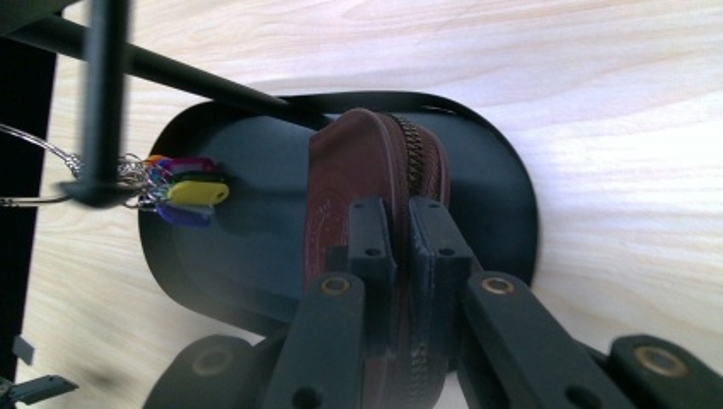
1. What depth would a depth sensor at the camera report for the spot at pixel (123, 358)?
34.9cm
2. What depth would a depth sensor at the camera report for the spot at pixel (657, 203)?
16.7cm
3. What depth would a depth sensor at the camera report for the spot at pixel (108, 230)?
37.3cm
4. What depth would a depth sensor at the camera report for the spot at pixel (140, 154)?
35.4cm
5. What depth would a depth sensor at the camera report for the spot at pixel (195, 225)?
27.4cm
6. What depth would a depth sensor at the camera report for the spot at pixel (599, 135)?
17.8cm
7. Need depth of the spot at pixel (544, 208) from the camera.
18.8cm
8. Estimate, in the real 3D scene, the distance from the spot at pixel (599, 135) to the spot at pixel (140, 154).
37.2cm
